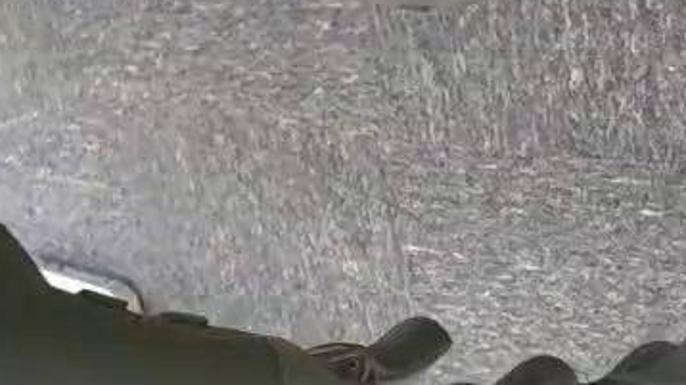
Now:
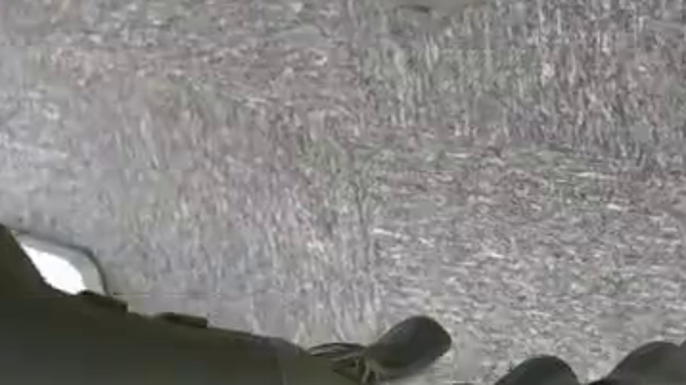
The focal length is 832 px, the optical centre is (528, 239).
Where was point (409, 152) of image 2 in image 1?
[440, 166]
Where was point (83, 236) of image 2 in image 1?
[122, 265]
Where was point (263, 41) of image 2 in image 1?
[293, 61]
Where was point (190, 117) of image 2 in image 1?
[224, 141]
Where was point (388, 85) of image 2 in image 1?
[417, 99]
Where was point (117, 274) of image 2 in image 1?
[156, 302]
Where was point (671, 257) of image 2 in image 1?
out of view
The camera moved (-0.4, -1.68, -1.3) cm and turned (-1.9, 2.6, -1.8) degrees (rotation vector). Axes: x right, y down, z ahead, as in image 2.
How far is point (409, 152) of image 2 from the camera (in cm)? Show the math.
Same point in image 1: (440, 166)
Lens distortion: small
Corrected for the turn = (440, 166) rotated by (1.9, -2.6, 1.8) degrees = (404, 134)
Disparity in y = 134 - 152 = -18 px
Pixels from centre = 134 - 239 = -105 px
Depth = (focal length * move down - pixels from centre * move ahead) / disparity = (832 * (-1.68) - (-105) * (-1.3)) / (-18) = (-1397.76 - 136.5) / (-18) = -1534.26 / (-18) = 85.2 cm
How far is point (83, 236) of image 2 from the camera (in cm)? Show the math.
Same point in image 1: (122, 265)
Lens distortion: small
Corrected for the turn = (122, 265) rotated by (1.9, -2.6, 1.8) degrees = (74, 224)
Disparity in y = 224 - 236 = -12 px
Pixels from centre = 224 - 239 = -15 px
Depth = (focal length * move down - pixels from centre * move ahead) / disparity = (832 * (-1.68) - (-15) * (-1.3)) / (-12) = (-1397.76 - 19.5) / (-12) = -1417.26 / (-12) = 118.1 cm
